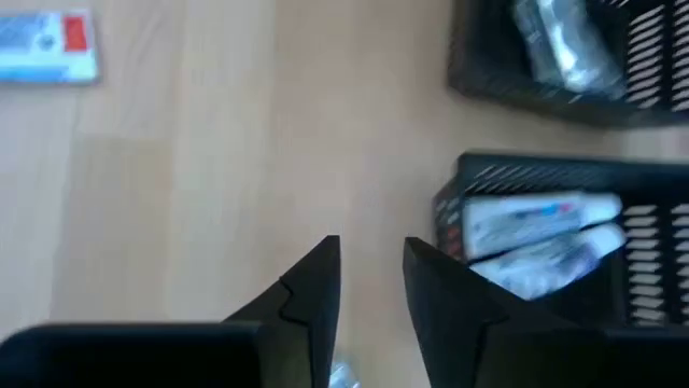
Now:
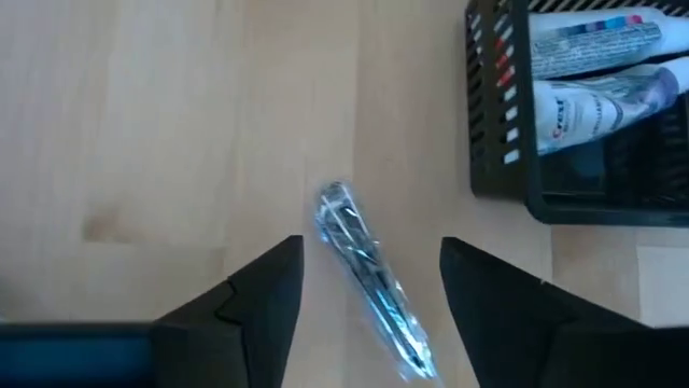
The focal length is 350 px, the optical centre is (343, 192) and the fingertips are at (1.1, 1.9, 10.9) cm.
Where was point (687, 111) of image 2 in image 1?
[612, 273]
